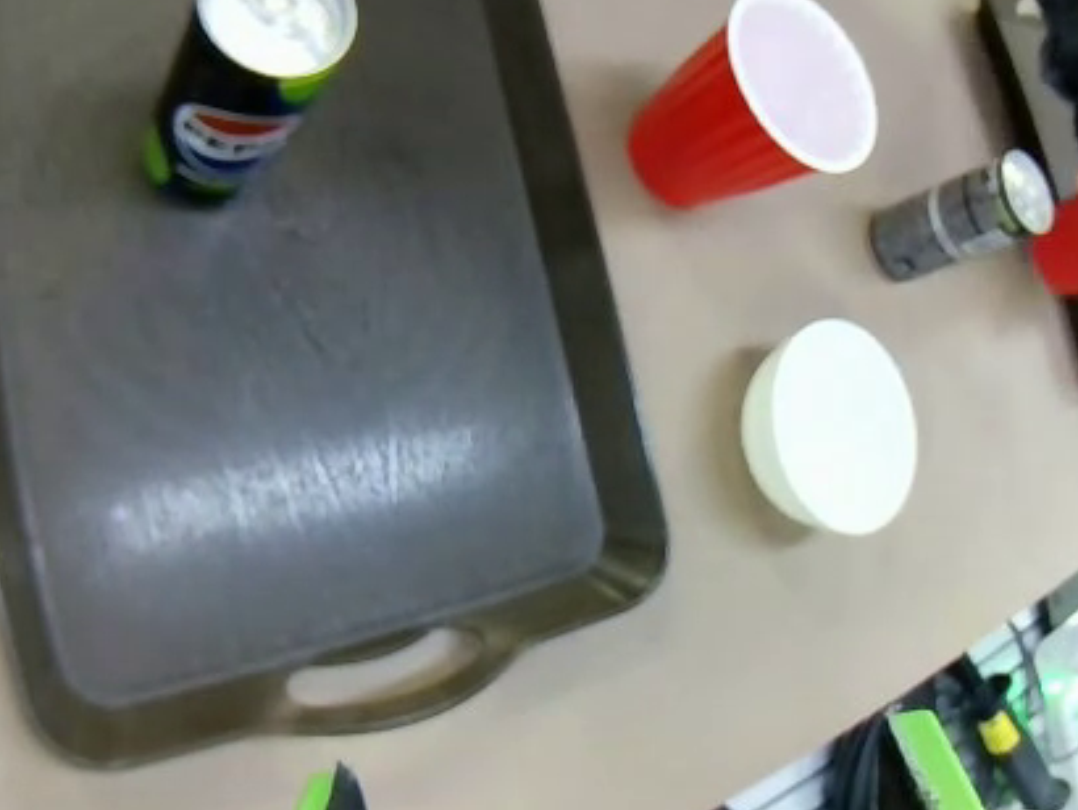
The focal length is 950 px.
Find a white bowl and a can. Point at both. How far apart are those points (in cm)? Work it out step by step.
White bowl: at (829, 429), depth ≈ 51.4 cm
Can: at (274, 22), depth ≈ 27.5 cm
Gap across the image ≈ 27.4 cm
Depth gap = 51.4 − 27.5 = 23.9 cm
Straight-line distance = √(gap across the image² + depth gap²) = √(27.4² + 23.9²) = 36.4 cm
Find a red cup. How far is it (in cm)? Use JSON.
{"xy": [771, 103], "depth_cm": 45.2}
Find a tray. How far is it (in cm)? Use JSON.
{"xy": [293, 429], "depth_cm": 38.0}
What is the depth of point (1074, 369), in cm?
74.6
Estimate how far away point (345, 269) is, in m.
0.40
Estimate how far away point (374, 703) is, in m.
0.38
